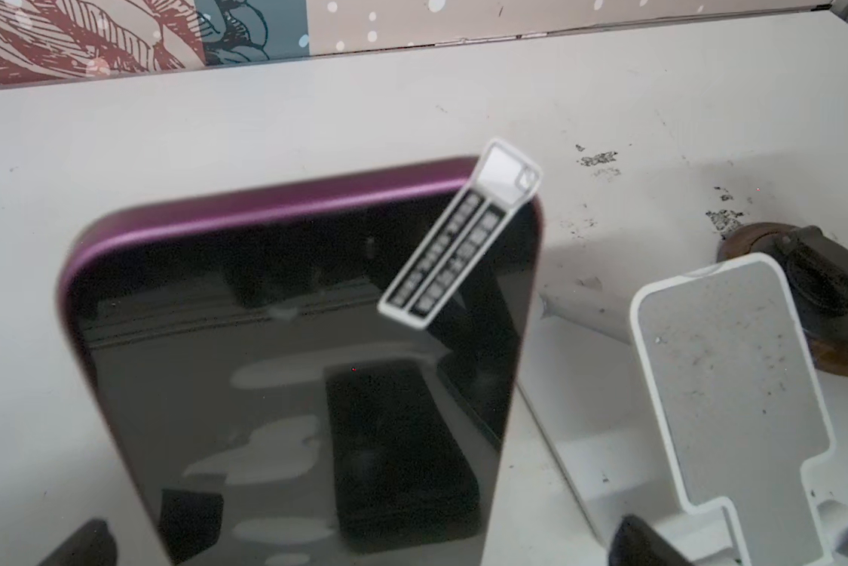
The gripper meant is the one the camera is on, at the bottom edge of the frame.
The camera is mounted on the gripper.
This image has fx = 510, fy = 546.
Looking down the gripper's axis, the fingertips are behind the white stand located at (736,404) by 6.4 cm.
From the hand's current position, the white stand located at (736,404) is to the right.
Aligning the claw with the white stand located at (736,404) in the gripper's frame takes 12.5 cm right and 2.9 cm down.
